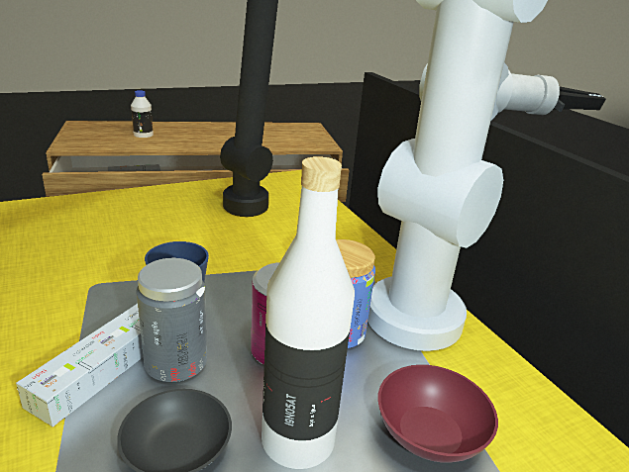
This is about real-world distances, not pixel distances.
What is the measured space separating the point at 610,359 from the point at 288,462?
494 mm

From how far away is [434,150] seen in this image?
0.577 metres

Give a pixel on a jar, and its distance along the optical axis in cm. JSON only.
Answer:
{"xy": [172, 319], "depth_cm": 54.4}

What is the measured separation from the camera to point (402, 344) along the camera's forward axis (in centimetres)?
67.0

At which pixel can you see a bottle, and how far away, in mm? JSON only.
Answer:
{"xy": [307, 329], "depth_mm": 424}

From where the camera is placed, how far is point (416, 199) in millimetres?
600

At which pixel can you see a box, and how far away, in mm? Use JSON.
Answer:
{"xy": [82, 369], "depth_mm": 549}

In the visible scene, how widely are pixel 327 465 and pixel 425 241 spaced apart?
0.276m

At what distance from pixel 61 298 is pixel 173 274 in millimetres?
258

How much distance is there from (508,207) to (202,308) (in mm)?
538

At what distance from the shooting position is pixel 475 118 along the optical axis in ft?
1.814

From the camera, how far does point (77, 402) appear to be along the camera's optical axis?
21.55 inches

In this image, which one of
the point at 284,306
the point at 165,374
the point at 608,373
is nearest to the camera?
the point at 284,306

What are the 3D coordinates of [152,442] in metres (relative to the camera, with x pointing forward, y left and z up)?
(0.514, 0.161, -0.205)

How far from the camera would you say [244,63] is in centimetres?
87.7

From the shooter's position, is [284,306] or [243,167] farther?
[243,167]

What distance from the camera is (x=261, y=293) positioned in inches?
22.77

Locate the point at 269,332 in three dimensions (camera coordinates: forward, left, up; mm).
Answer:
(450, 39, -84)

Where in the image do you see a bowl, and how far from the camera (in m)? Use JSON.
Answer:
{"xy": [174, 432], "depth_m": 0.527}

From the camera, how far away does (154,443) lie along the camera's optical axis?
1.685 feet

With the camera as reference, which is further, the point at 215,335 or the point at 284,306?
the point at 215,335
